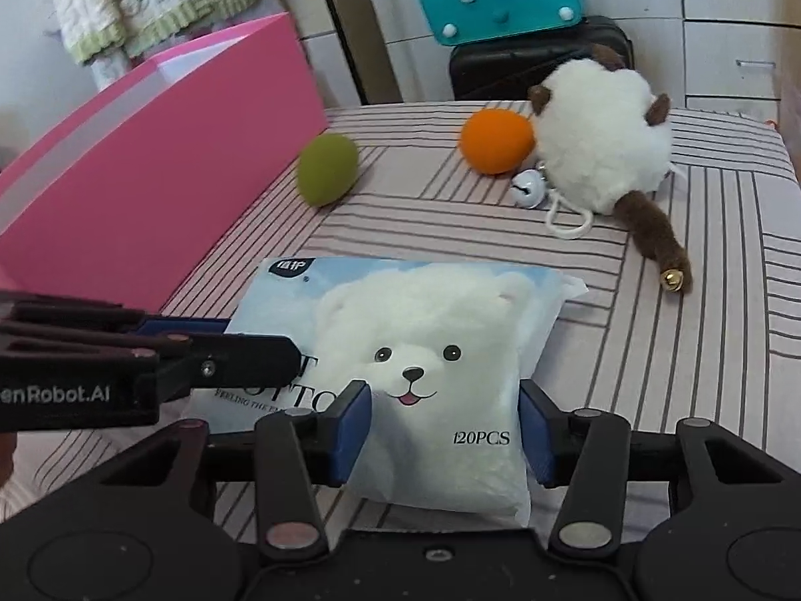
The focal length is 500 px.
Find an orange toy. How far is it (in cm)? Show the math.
Position in the image: (497, 136)
Opposite edges: (496, 108), (496, 174)
Size in the image = 174 - 108 = 66 px
True size ≈ 3.8 cm
Distance = focal length × true size / size in the image = 500 × 3.8 / 66 = 28.8 cm
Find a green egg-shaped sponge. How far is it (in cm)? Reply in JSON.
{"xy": [328, 166], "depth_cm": 29.2}
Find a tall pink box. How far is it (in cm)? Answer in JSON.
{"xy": [128, 193], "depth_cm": 24.0}
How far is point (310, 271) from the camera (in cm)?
19.5
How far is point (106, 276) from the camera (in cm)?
23.4
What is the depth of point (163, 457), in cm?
8.2
